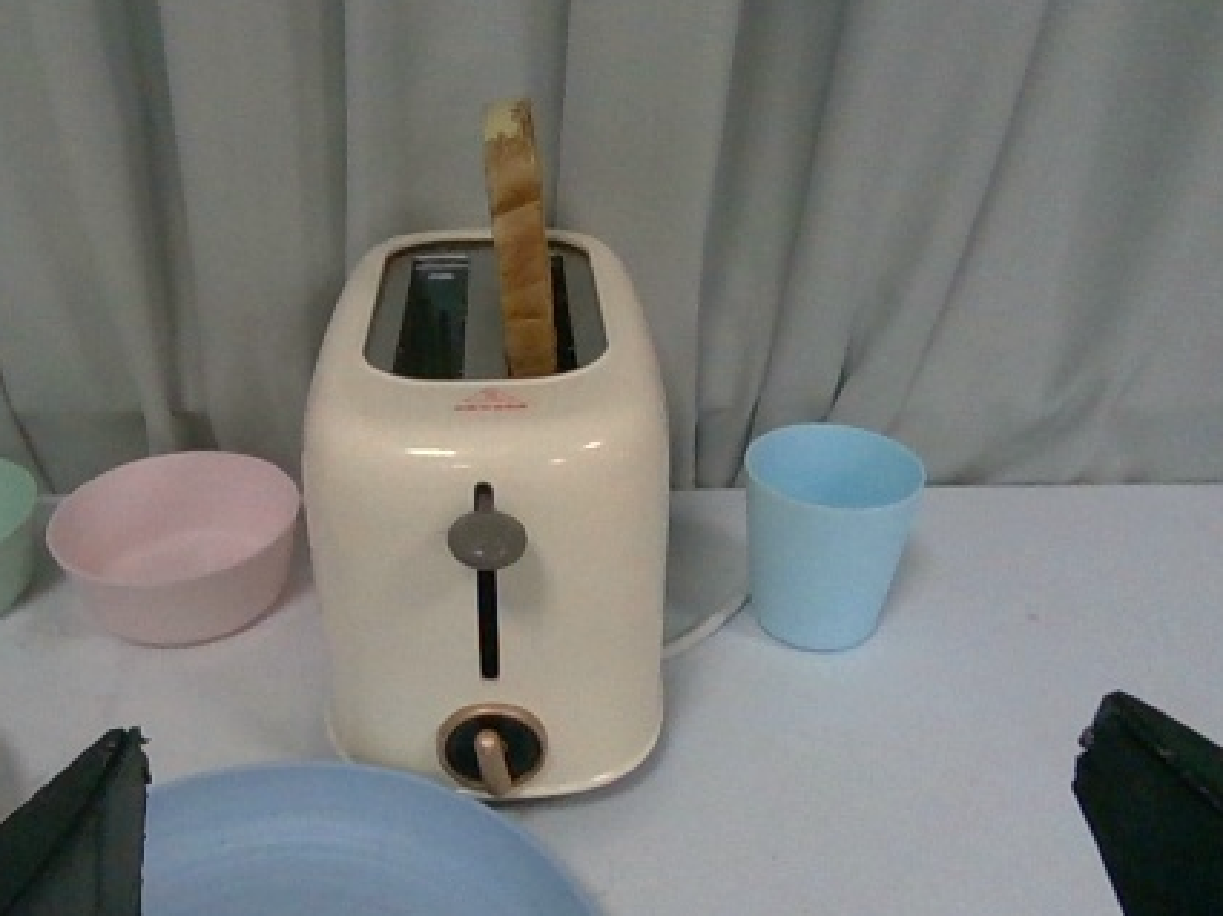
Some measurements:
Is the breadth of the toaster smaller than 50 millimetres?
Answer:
nope
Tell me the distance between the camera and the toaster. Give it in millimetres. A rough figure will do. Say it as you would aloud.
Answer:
three hundred fifty-nine millimetres
